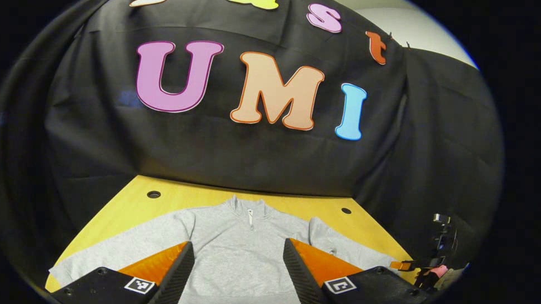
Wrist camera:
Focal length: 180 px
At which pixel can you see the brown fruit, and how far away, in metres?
no brown fruit in this image
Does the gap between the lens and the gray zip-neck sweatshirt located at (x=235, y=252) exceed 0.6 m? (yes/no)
no
